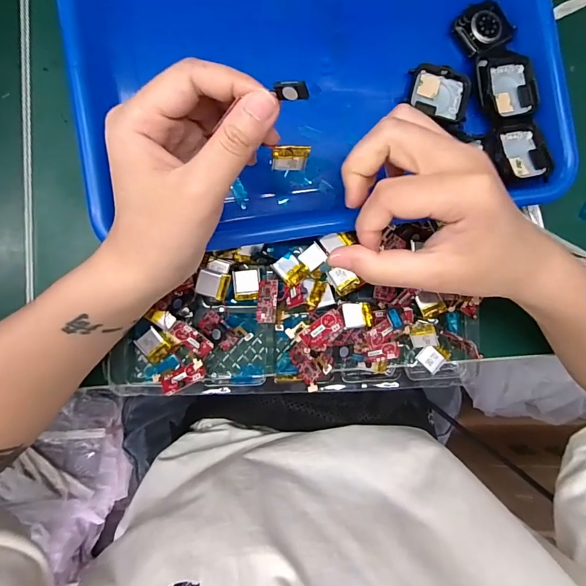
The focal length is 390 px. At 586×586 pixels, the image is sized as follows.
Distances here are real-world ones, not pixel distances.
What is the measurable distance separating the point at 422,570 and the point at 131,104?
28.3 centimetres

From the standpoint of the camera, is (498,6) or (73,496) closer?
(498,6)

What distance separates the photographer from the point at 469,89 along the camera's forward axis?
0.265 m

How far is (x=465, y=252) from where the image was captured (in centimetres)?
19.1

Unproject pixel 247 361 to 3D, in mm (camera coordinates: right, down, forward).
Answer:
(-32, 49, 295)

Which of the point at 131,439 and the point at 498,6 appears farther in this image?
the point at 131,439

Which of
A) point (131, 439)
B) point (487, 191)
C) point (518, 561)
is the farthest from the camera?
point (131, 439)

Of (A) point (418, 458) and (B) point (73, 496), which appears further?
(B) point (73, 496)

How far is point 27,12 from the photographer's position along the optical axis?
275 mm

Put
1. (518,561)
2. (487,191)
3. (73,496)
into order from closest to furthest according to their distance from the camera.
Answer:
(487,191) < (518,561) < (73,496)

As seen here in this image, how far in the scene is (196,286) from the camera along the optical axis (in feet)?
0.878

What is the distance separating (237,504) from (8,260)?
0.228 meters

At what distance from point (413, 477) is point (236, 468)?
134 mm

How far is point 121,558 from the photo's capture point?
0.296m

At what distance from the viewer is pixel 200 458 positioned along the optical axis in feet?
1.278

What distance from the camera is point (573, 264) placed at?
227mm

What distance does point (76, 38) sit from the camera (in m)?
0.236

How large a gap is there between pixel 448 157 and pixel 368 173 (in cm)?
4.0

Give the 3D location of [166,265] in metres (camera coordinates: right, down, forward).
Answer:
(-0.061, -0.014, 0.195)

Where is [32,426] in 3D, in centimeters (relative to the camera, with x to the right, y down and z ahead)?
(-15.9, 8.0, 26.1)

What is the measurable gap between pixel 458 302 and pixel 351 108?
161mm

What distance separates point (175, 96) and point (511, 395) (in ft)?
2.583

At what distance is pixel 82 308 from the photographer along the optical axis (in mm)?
208
